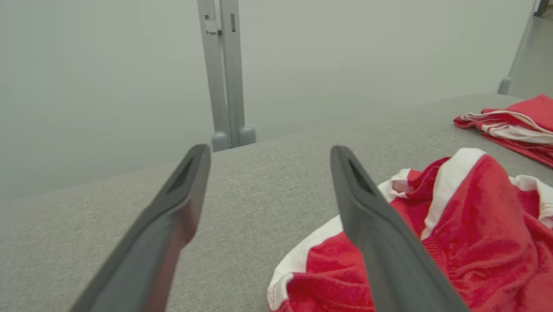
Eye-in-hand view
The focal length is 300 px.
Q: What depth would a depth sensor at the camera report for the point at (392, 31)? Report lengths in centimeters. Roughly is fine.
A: ~76 cm.
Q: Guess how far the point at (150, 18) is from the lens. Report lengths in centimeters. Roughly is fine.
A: ~53 cm.
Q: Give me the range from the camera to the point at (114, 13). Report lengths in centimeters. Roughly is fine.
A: ~50 cm.
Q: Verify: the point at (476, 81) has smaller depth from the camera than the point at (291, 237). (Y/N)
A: N.
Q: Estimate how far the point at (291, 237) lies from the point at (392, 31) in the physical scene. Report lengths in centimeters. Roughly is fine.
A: ~68 cm.
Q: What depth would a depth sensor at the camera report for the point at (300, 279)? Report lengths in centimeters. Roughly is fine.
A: ~20 cm.
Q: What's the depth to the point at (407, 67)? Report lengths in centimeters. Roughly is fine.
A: ~84 cm.
